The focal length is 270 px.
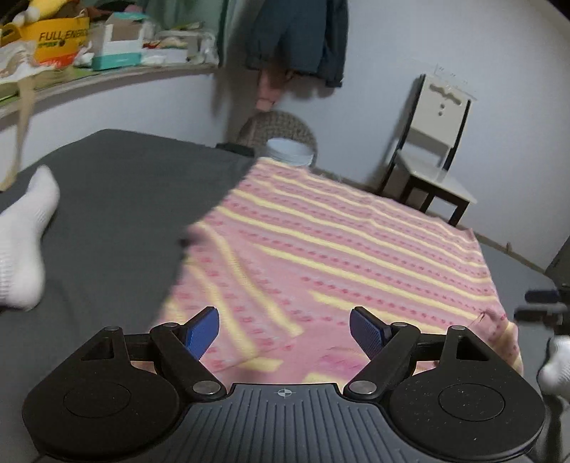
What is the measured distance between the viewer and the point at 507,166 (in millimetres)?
1294

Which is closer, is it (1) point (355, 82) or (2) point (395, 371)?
(2) point (395, 371)

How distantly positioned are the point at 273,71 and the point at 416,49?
0.852m

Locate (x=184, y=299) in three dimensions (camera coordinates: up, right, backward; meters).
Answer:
(-0.051, -0.096, -0.236)

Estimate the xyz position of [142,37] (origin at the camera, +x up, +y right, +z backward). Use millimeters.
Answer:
(634, -438, -536)

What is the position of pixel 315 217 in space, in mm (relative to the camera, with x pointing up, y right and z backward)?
(41, 43, -390)

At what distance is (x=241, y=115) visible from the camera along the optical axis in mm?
1450

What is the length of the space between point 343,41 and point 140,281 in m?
1.375

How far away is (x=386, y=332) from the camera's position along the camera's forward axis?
0.102 meters

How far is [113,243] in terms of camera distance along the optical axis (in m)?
0.265

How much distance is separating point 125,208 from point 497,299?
59.0 cm

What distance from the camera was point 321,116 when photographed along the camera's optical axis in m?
1.434

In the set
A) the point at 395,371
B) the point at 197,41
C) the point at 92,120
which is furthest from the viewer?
the point at 197,41

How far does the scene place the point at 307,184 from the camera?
46.7cm

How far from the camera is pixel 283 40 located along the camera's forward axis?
83.5 cm

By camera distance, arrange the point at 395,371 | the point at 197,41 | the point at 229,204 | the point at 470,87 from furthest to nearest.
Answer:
the point at 470,87 > the point at 197,41 > the point at 229,204 > the point at 395,371

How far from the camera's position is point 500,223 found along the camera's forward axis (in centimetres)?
152.9

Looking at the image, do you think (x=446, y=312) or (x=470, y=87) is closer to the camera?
(x=446, y=312)

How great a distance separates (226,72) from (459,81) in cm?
133.3

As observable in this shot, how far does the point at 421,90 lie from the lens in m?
1.159

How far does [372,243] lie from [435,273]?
0.362ft

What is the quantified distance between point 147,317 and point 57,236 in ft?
0.589

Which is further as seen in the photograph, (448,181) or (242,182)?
(448,181)
